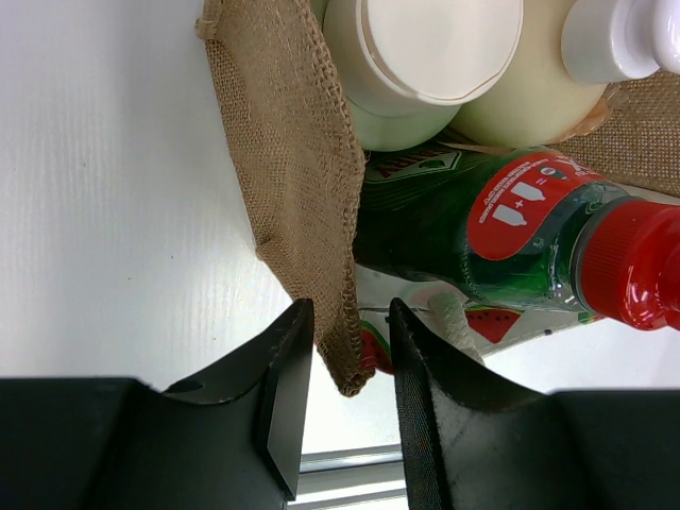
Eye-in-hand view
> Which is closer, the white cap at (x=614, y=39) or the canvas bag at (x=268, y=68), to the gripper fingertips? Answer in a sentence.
Between the white cap at (x=614, y=39) and the canvas bag at (x=268, y=68), the closer to the fingers is the canvas bag.
